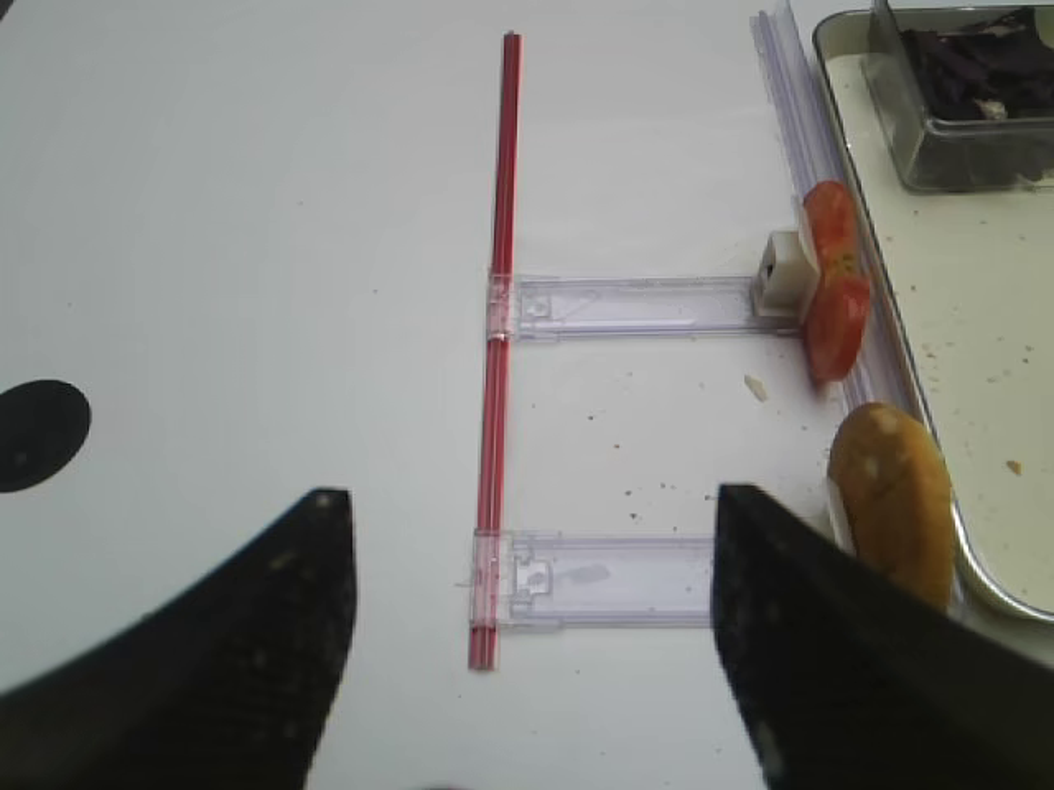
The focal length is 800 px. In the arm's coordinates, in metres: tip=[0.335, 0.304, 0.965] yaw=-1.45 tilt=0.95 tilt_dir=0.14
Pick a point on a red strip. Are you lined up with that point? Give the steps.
Red strip: pixel (494, 329)
Spot straight below the gripper: (539, 749)
Offset right in the picture ~ -0.019 m
Offset up in the picture ~ 0.189 m
Picture right, in the arm's axes = (cos(yaw), sin(yaw)) = (cos(-1.45), sin(-1.45)) = (0.121, -0.993)
Picture up, in the arm's axes = (-sin(yaw), cos(yaw)) = (0.993, 0.121)
Move = offset right * picture right + offset up * picture up = -0.019 * (0.121, -0.993) + 0.189 * (0.993, 0.121) = (0.185, 0.042) m
Target = tip + move = (0.335, 0.304) + (0.185, 0.042) = (0.520, 0.346) m
Distance to move = sqrt(0.185**2 + 0.042**2) = 0.190 m
Lined up (within 0.02 m)? 0.190 >= 0.02, so no
